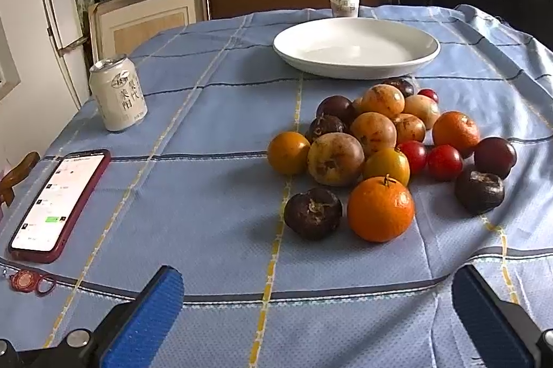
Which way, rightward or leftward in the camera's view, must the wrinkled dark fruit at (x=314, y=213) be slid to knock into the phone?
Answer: leftward
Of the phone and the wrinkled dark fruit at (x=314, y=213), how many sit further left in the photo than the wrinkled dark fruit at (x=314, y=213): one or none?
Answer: one
